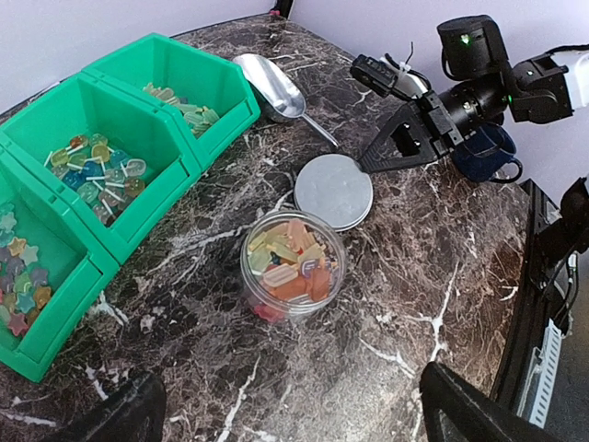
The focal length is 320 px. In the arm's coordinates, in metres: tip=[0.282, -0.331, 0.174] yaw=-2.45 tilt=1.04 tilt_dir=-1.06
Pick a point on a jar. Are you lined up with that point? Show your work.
Jar: pixel (293, 263)
Spot straight below the gripper: (234, 402)
Offset right in the image ≈ 0.033 m
Offset up in the image ≈ 0.104 m
Image right, in the arm's axes = (cos(yaw), sin(yaw)) = (cos(-2.45), sin(-2.45)) = (-0.770, -0.638)
Image up, in the arm's axes = (-sin(yaw), cos(yaw)) = (0.638, -0.770)
Move = offset right × image right + offset up × image up = 0.033 × (-0.770, -0.638) + 0.104 × (0.638, -0.770) = (0.041, -0.101) m
Target = tip + move = (0.282, -0.331) + (0.041, -0.101) = (0.323, -0.432) m
Length of the move = √(0.041² + (-0.101)²) = 0.109 m
Lined up (within 0.02 m)? 0.109 ≥ 0.02, so no
